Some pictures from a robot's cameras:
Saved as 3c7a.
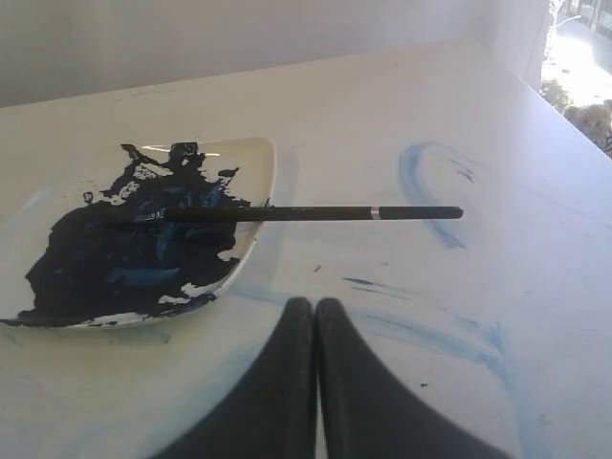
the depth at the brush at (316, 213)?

36 cm

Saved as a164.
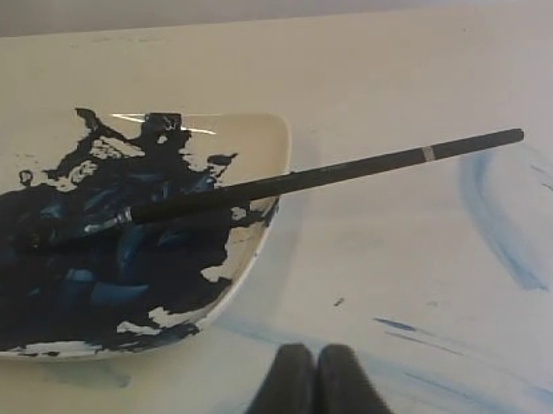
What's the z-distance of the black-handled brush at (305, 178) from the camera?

40 cm

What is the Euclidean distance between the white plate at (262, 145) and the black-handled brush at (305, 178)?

8 cm

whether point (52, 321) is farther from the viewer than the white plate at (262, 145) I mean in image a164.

No

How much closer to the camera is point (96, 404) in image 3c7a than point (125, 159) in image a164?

20 cm

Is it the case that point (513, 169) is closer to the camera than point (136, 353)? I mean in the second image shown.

No

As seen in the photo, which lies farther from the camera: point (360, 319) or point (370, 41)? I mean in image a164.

Point (370, 41)

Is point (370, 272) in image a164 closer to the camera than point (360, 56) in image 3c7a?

Yes

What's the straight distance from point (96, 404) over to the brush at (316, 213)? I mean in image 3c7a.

19 cm

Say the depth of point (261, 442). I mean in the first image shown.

6 cm

